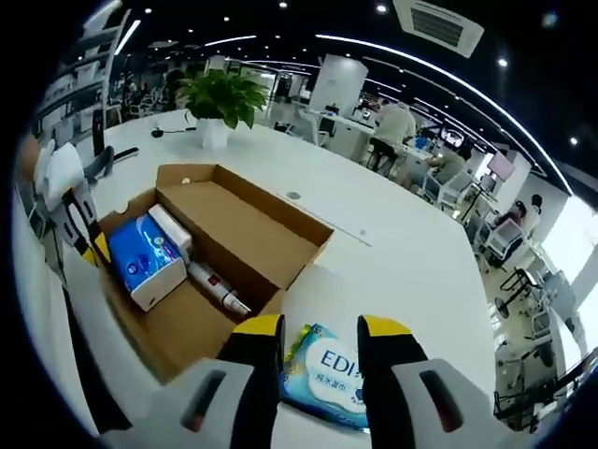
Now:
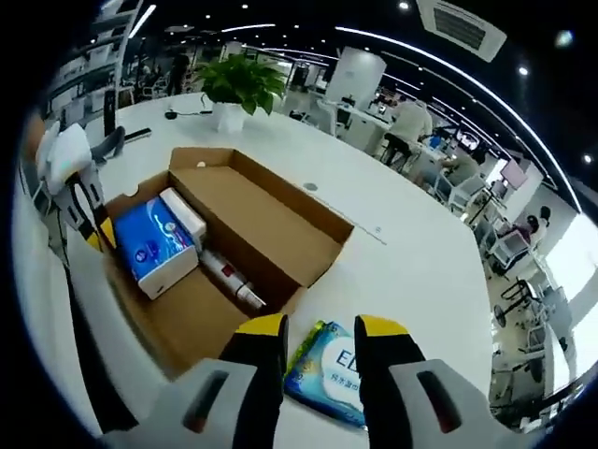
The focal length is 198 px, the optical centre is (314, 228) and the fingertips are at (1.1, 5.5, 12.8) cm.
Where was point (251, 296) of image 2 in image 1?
[236, 303]
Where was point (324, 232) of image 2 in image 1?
[303, 237]
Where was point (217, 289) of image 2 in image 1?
[204, 298]
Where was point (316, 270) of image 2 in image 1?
[292, 273]
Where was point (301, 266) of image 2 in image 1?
[281, 270]
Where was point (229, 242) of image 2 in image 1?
[214, 253]
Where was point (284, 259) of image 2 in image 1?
[265, 266]
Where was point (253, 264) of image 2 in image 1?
[237, 272]
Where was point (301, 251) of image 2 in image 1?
[283, 257]
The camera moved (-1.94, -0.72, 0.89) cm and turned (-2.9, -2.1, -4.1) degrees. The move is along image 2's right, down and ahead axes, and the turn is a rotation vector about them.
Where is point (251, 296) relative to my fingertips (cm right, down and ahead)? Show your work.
Same point in image 1: (236, 303)
Lens distortion: too large to triangulate
Estimated depth ≈ 23.3 cm
Right of the camera ≈ -8.1 cm
Down from the camera ≈ 8.7 cm
From the fingertips = (right, down, depth) − fingertips = (-8.1, 8.7, 23.3) − (1.1, 5.5, 12.8) = (-9.2, 3.2, 10.5) cm
Between the fingers? no
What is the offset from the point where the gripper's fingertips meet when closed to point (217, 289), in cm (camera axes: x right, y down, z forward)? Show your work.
Same point in image 1: (204, 298)
Lens distortion: too large to triangulate
Estimated depth ≈ 24.5 cm
Right of the camera ≈ -13.7 cm
Down from the camera ≈ 8.5 cm
From the fingertips = (right, down, depth) − fingertips = (-13.7, 8.5, 24.5) − (1.1, 5.5, 12.8) = (-14.8, 3.0, 11.7) cm
Between the fingers? no
